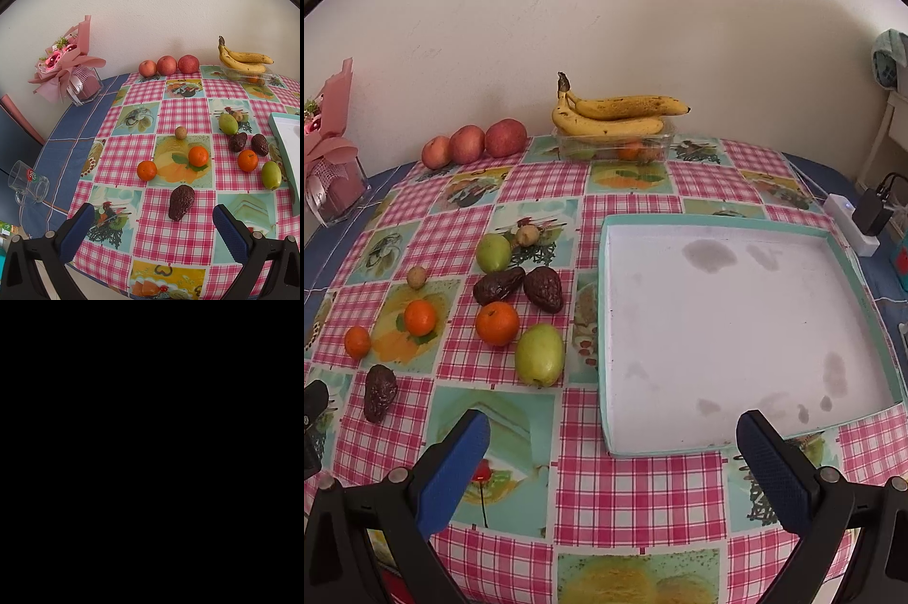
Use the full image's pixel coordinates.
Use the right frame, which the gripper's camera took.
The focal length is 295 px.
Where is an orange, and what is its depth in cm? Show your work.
Pixel: (497, 323)
Edges: (497, 301), (497, 347)
Apparent size = 347 - 301 = 46 px
Physical size ~ 3.8 cm
Depth = focal length * physical size / apparent size = 295 * 3.8 / 46 = 24.4 cm
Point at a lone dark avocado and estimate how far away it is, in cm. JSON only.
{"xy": [380, 392], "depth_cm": 19.9}
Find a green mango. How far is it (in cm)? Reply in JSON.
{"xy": [539, 355], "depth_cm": 21.0}
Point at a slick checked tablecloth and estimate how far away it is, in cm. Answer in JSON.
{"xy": [637, 492], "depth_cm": 18.7}
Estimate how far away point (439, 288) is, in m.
0.291
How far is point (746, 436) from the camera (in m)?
0.094
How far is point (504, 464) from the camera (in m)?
0.196
